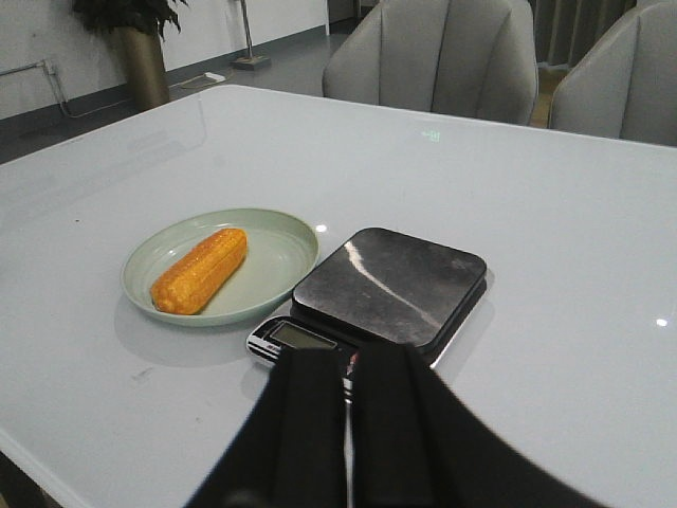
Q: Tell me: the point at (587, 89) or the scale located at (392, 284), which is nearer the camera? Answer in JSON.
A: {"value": "scale located at (392, 284)"}
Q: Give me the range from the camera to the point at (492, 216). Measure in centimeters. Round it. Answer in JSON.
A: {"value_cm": 62}
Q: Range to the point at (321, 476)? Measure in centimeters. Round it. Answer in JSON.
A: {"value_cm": 7}
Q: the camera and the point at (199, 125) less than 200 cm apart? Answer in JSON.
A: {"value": true}
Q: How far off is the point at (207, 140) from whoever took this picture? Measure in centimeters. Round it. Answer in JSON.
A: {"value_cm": 90}
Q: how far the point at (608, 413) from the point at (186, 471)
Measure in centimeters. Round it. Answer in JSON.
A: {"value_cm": 30}
